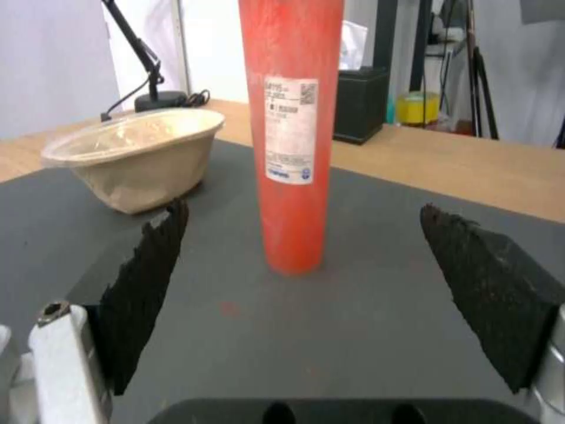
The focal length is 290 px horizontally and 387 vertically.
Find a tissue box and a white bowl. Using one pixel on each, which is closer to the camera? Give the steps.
Tissue box: pixel (364, 87), depth ≈ 49.6 cm
White bowl: pixel (138, 161), depth ≈ 31.0 cm
Comparison: 31.0 < 49.6
Closer: white bowl
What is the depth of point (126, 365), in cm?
7.8
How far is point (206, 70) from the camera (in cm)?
88.5
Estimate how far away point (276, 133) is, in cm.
19.8
